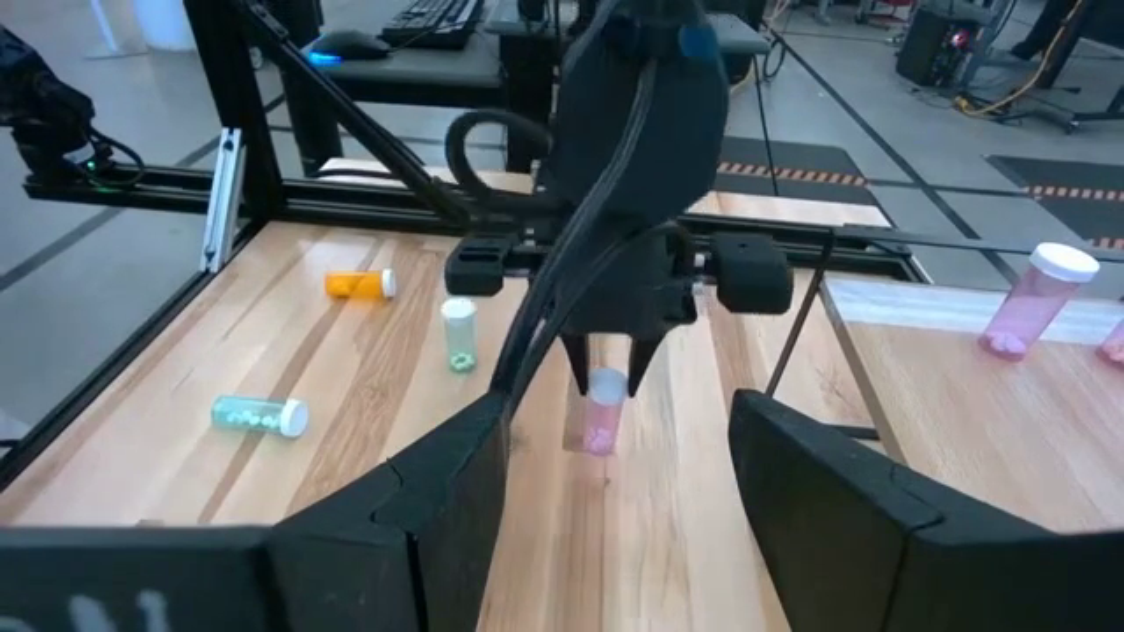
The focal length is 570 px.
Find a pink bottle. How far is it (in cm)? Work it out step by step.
Pixel: (1063, 269)
Opposite edges: (1016, 284), (1053, 316)
Span in pixels = √((1053 − 1016)² + (316 − 284)²) = 49 px
Actual span ≈ 2.4 cm
Depth = focal length × actual span ÷ span in pixels = 570 × 2.4 ÷ 49 = 27.9 cm
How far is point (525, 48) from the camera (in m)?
0.880
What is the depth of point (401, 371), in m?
0.481
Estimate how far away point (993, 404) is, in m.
0.284
